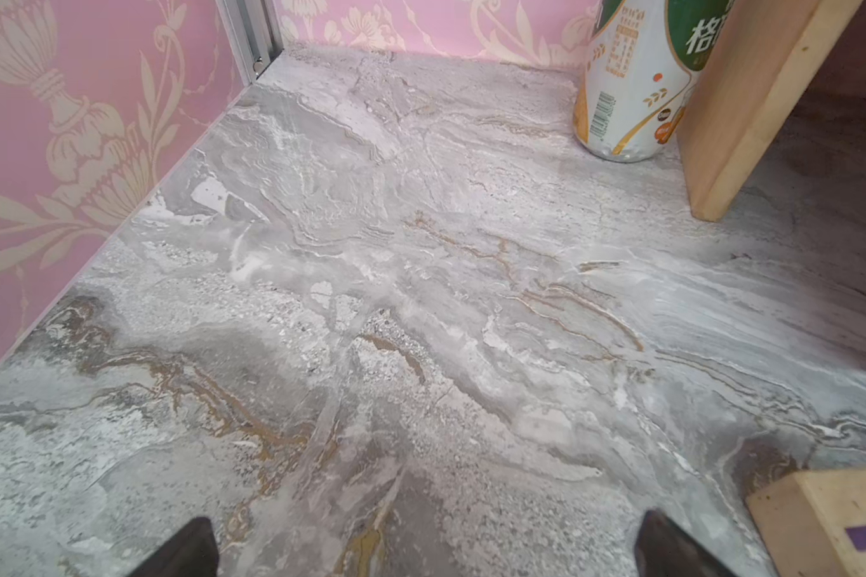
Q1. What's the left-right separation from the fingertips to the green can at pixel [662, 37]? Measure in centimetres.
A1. right: 12.1 centimetres

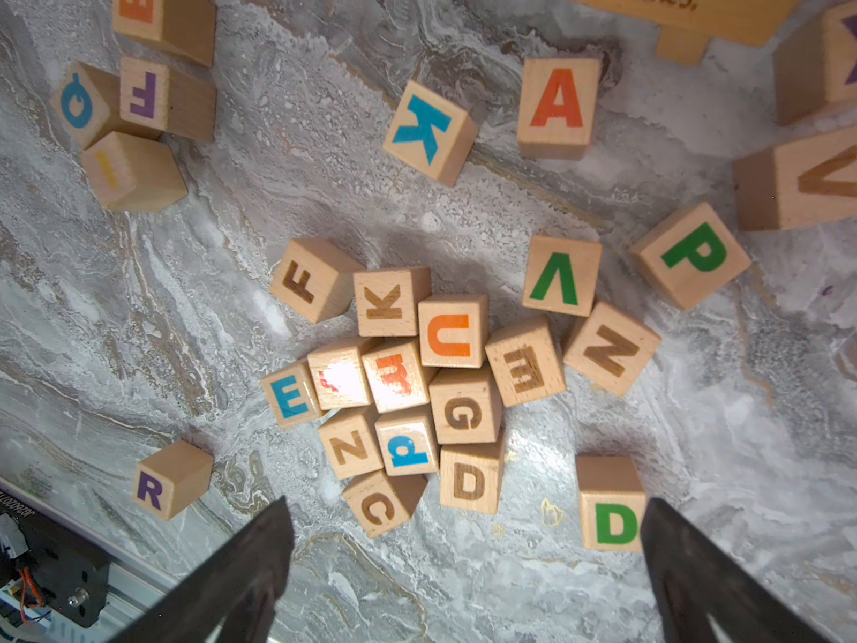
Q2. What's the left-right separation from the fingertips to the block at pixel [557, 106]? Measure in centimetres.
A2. right: 3.7 centimetres

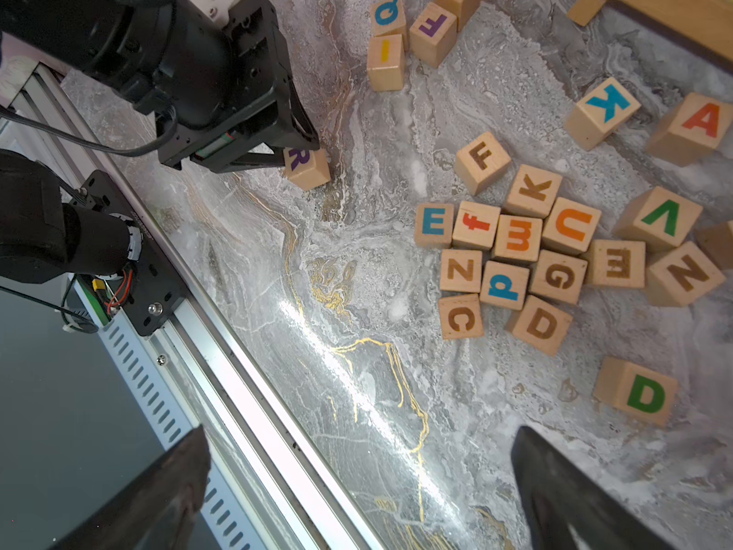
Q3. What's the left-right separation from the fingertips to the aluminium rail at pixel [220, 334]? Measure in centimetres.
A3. left: 14.0 centimetres

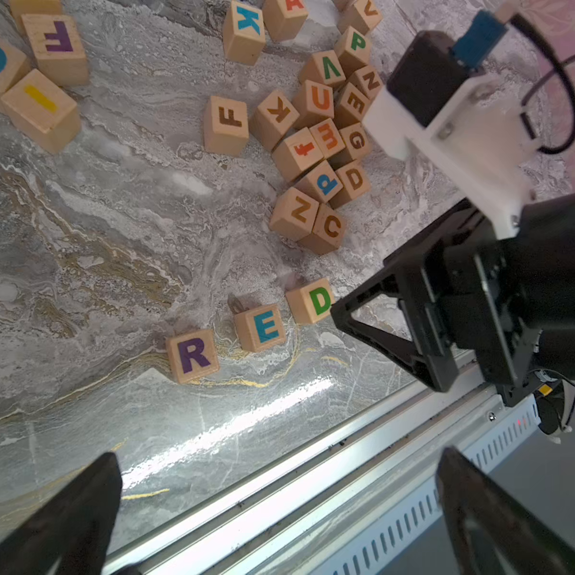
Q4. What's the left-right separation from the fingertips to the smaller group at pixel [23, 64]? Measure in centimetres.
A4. left: 16.1 centimetres

